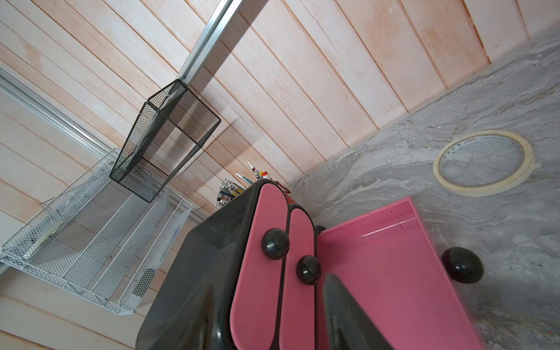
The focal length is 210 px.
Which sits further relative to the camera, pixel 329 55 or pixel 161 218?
pixel 161 218

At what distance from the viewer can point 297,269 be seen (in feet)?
0.841

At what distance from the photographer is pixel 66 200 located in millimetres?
533

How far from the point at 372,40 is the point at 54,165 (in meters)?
0.934

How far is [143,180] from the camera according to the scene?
67.2 cm

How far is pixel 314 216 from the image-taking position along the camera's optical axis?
1.525 feet

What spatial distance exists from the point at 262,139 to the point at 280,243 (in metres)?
0.414

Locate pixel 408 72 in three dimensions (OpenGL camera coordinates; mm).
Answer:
(250, 186, -419)

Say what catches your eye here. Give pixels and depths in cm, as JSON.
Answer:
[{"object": "pink drawer", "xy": [392, 275], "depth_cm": 27.6}]

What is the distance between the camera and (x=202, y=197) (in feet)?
2.695

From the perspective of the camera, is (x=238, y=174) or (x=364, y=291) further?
(x=238, y=174)

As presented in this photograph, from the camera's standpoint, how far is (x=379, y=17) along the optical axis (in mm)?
377

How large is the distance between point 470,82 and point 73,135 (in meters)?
1.072

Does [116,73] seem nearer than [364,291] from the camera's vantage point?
No

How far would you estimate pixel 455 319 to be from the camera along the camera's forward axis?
21.4cm

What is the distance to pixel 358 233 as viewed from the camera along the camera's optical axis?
33.3cm

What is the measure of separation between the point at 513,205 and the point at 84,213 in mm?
862

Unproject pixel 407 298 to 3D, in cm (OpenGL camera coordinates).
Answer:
(14.3, -12.9, -25.2)
